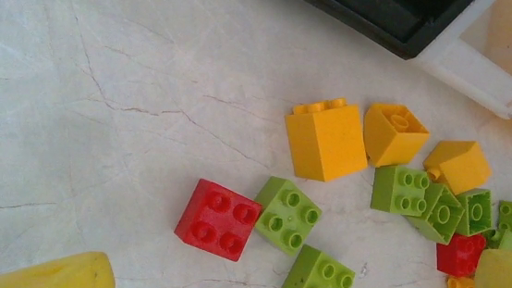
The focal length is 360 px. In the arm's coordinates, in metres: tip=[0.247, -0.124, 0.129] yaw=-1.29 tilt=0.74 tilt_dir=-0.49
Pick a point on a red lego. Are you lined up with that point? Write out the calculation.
Red lego: pixel (218, 219)
Going straight down, the gripper lands at: (179, 213)
Error right in the image: about 0.016 m
Error up in the image: about -0.003 m
Image right, in the arm's axes = (cos(yaw), sin(yaw)) = (cos(-1.29), sin(-1.29)) = (0.277, -0.961)
Image up, in the arm's axes = (-sin(yaw), cos(yaw)) = (0.961, 0.277)
Move = error right * image right + error up * image up = 0.016 * (0.277, -0.961) + (-0.003) * (0.961, 0.277) = (0.002, -0.016) m
New position = tip + move = (0.247, -0.124) + (0.002, -0.016) = (0.249, -0.140) m
Distance to move = sqrt(0.002^2 + (-0.016)^2) = 0.016 m
Lined up (within 0.02 m)? 0.016 < 0.02, so yes
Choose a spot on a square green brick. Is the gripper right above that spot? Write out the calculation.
Square green brick: pixel (319, 281)
Going straight down, the gripper lands at: (179, 213)
Error right in the image: about 0.077 m
Error up in the image: about -0.045 m
Image right, in the arm's axes = (cos(yaw), sin(yaw)) = (cos(-1.29), sin(-1.29)) = (0.277, -0.961)
Image up, in the arm's axes = (-sin(yaw), cos(yaw)) = (0.961, 0.277)
Move = error right * image right + error up * image up = 0.077 * (0.277, -0.961) + (-0.045) * (0.961, 0.277) = (-0.022, -0.086) m
New position = tip + move = (0.247, -0.124) + (-0.022, -0.086) = (0.225, -0.210) m
Distance to move = sqrt((-0.022)^2 + (-0.086)^2) = 0.089 m
Lined up (within 0.02 m)? 0.089 >= 0.02, so no
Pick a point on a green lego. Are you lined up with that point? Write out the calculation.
Green lego: pixel (399, 186)
Going straight down, the gripper lands at: (179, 213)
Error right in the image: about 0.141 m
Error up in the image: about 0.006 m
Image right, in the arm's axes = (cos(yaw), sin(yaw)) = (cos(-1.29), sin(-1.29)) = (0.277, -0.961)
Image up, in the arm's axes = (-sin(yaw), cos(yaw)) = (0.961, 0.277)
Move = error right * image right + error up * image up = 0.141 * (0.277, -0.961) + 0.006 * (0.961, 0.277) = (0.045, -0.134) m
New position = tip + move = (0.247, -0.124) + (0.045, -0.134) = (0.292, -0.258) m
Distance to move = sqrt(0.045^2 + (-0.134)^2) = 0.141 m
Lined up (within 0.02 m)? 0.141 >= 0.02, so no
